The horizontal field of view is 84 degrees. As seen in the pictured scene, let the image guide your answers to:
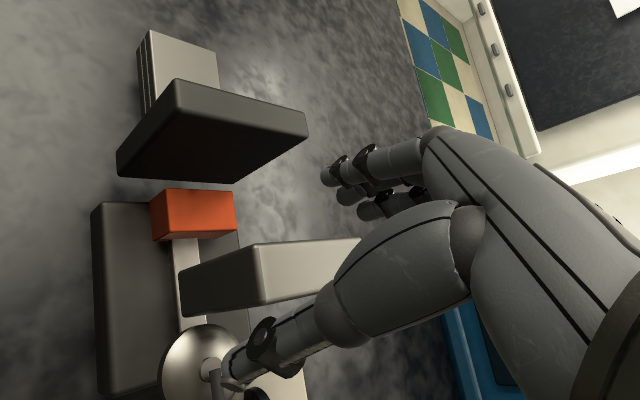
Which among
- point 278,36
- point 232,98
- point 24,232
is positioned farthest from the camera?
point 278,36

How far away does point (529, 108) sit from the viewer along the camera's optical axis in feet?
6.929

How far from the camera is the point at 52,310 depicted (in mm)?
444

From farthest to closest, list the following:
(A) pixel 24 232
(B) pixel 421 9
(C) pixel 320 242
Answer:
1. (B) pixel 421 9
2. (A) pixel 24 232
3. (C) pixel 320 242

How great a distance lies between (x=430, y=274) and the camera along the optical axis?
0.077m

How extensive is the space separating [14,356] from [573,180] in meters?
3.114

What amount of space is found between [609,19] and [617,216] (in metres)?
3.128

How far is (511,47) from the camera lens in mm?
2188

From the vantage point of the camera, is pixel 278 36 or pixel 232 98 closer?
pixel 232 98

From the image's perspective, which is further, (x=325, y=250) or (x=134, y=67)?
(x=134, y=67)

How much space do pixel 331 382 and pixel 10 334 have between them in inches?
20.53

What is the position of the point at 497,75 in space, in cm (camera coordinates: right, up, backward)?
(109.1, 76.5, -220.4)

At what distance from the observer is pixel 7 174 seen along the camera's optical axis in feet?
1.483

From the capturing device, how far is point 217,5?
79.1cm

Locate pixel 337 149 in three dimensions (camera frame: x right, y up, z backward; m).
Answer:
(0.046, 0.132, -0.940)

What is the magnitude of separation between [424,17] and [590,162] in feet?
10.099

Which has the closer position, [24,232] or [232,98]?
[232,98]

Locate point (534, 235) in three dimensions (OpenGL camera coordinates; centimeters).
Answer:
(3.9, -0.6, -6.5)

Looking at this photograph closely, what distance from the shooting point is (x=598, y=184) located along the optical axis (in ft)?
13.822

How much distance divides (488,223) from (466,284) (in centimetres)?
1.5

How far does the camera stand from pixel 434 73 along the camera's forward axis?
4.044 m

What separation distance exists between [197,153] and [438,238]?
424 mm

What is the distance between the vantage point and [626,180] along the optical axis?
4036mm
